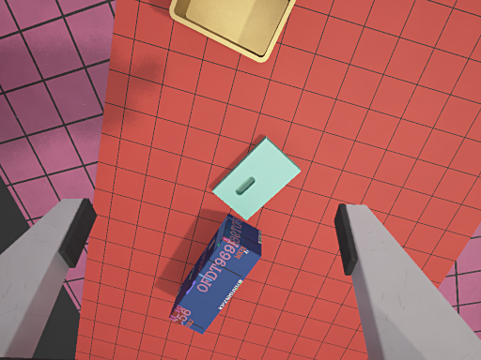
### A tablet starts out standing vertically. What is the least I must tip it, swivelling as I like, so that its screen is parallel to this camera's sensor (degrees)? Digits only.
67

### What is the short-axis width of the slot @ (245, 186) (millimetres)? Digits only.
7

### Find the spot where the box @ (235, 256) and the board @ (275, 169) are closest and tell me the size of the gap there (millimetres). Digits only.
5

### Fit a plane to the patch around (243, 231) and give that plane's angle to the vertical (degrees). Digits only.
0

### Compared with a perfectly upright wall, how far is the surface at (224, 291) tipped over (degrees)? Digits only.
90

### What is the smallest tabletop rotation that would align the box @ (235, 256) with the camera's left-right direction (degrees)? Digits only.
60

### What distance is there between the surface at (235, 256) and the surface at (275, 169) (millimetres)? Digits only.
76

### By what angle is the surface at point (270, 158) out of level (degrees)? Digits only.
0

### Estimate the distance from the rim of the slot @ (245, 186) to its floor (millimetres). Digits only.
7

